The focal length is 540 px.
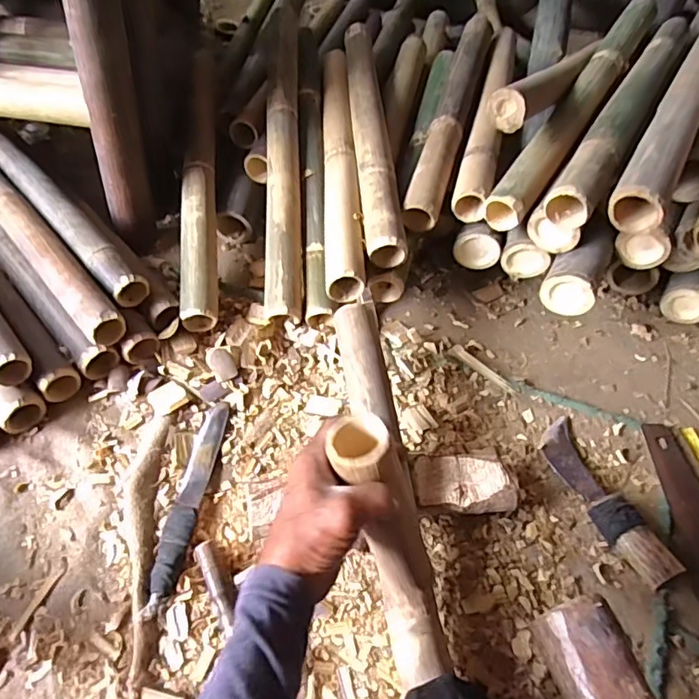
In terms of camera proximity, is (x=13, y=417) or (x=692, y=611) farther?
(x=13, y=417)

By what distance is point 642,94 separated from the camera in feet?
2.789

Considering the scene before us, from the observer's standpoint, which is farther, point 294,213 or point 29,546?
point 294,213

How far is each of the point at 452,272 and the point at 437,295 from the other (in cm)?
6.1

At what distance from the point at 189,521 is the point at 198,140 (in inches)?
26.68

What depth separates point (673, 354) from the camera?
0.848m

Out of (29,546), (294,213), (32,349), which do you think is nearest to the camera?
(29,546)

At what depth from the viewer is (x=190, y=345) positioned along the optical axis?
2.692 feet

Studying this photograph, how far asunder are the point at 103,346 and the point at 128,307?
7.2 centimetres

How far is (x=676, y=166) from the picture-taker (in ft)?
2.156

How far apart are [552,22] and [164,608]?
1289 millimetres

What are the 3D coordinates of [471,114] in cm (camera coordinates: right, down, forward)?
(21.9, -42.0, 97.1)

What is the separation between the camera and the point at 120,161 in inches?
33.31

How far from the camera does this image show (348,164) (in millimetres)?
878

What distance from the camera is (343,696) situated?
1.878 ft

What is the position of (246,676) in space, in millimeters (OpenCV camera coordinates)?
(-61, 193, 321)

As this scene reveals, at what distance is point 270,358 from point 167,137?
0.525m

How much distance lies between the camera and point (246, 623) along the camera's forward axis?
34.1cm

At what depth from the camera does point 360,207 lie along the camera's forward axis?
82.2cm

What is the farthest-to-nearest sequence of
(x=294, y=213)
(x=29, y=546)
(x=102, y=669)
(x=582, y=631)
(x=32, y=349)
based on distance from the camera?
1. (x=294, y=213)
2. (x=32, y=349)
3. (x=29, y=546)
4. (x=102, y=669)
5. (x=582, y=631)

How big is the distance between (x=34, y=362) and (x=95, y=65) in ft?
1.379

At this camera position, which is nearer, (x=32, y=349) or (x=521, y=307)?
(x=32, y=349)

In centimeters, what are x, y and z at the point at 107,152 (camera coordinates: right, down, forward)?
(-37.6, -30.5, 84.2)
